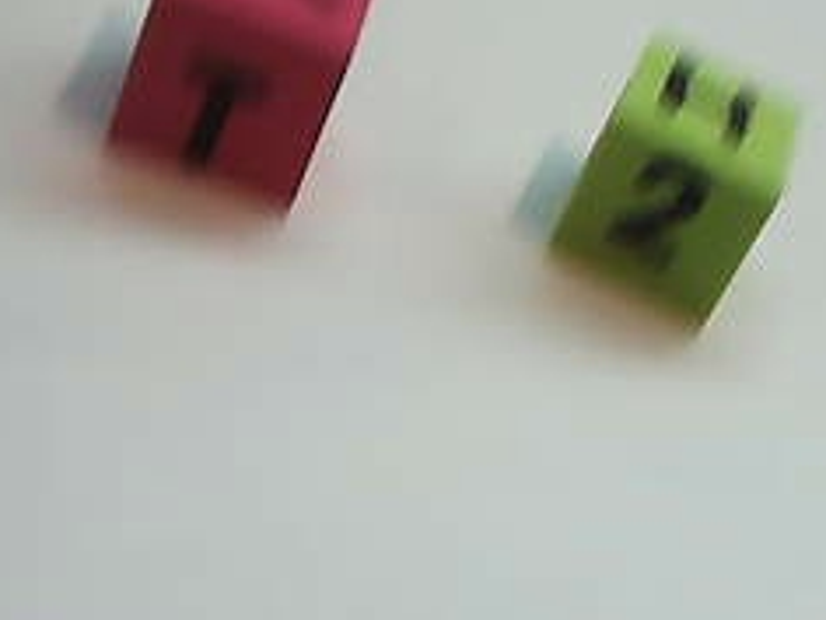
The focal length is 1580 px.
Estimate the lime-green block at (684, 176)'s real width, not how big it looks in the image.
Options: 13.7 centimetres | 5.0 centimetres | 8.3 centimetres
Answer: 5.0 centimetres
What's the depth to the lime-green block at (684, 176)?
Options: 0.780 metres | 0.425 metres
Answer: 0.425 metres
